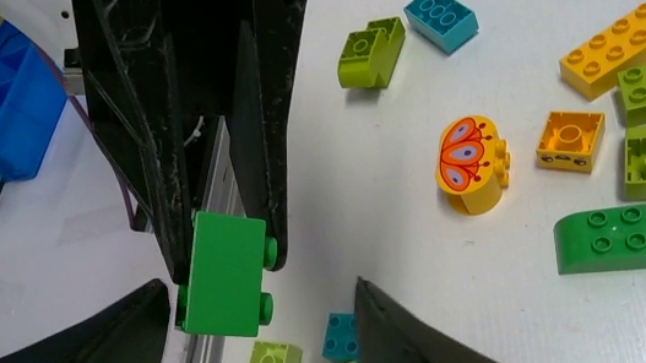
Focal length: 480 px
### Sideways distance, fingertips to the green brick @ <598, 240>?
Right 18.6 cm

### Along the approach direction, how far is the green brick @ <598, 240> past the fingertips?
8.9 cm

